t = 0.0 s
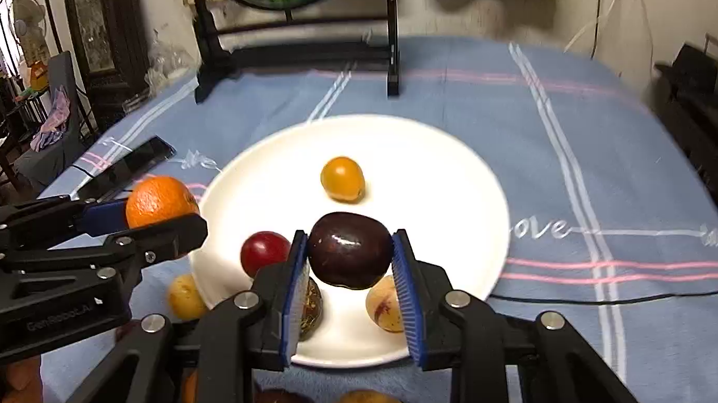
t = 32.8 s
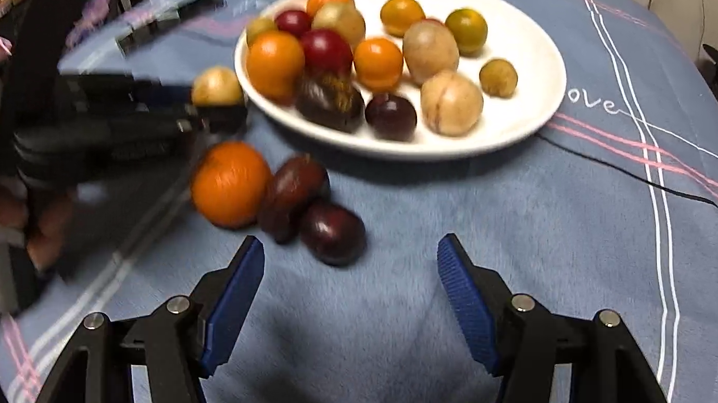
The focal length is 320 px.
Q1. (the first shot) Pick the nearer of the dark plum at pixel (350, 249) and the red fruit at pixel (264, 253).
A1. dark plum

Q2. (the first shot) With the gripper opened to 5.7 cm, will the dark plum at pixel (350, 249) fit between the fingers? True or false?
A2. True.

